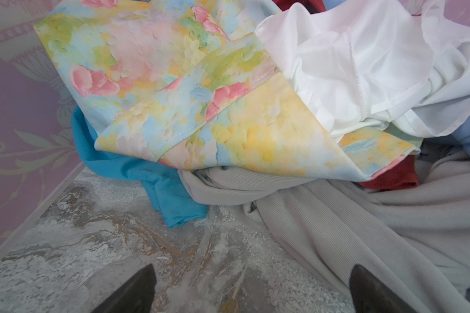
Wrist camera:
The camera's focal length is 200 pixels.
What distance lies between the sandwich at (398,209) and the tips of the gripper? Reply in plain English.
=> I don't see any sandwich in this image.
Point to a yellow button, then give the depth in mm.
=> I don't see any yellow button in this image.
